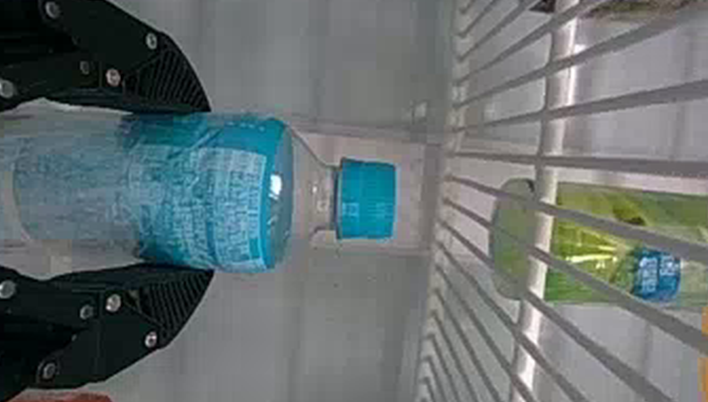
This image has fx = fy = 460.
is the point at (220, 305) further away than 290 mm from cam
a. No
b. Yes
b
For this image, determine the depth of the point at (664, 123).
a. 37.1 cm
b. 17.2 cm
a
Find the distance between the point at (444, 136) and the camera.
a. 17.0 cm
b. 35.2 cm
b
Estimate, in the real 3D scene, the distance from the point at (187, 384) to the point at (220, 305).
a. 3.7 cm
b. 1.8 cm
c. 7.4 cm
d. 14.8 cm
c
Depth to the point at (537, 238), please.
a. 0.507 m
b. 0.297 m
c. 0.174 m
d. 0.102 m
c
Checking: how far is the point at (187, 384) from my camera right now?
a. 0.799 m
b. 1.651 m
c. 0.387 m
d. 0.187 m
c
